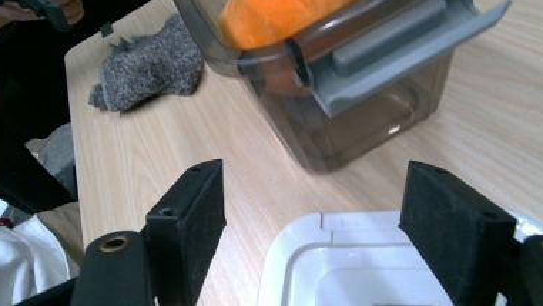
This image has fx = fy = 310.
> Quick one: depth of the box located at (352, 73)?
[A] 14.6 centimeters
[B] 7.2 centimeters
A
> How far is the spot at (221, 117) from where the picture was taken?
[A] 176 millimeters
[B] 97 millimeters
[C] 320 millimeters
C
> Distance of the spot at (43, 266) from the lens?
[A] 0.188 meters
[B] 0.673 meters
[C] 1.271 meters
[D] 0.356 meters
D
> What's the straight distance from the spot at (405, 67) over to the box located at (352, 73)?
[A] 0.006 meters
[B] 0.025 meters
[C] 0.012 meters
B
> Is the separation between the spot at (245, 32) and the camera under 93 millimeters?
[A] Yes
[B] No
B
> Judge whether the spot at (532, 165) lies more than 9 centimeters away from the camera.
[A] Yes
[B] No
A
